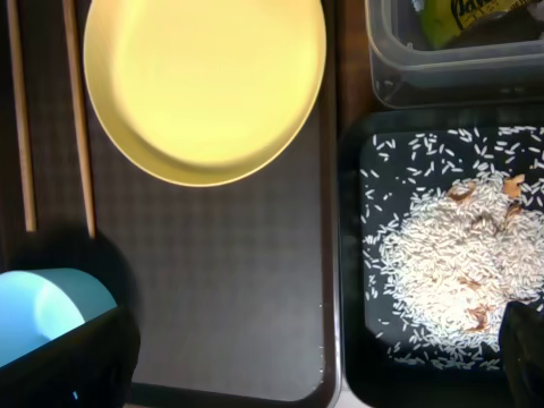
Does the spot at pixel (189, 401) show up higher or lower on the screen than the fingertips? lower
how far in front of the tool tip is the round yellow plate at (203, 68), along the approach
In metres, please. 0.22 meters
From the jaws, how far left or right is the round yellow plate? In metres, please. 0.08 meters left
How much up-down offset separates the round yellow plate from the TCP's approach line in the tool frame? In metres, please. 0.05 meters up
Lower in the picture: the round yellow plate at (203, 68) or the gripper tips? the gripper tips
